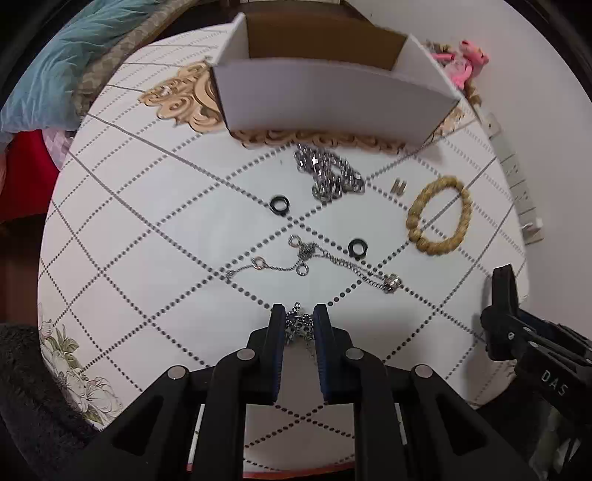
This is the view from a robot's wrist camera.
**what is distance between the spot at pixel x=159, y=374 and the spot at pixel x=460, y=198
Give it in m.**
Straight line: 0.291 m.

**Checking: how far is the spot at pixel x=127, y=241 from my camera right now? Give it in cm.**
14.0 cm from the camera.

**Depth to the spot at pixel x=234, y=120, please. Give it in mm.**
Roughly 152 mm from the viewpoint.

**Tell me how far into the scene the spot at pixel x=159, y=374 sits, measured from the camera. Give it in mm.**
Close to 122 mm.

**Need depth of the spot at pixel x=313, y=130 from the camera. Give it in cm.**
It's about 16.9 cm away.

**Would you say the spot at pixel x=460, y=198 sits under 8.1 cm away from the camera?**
no

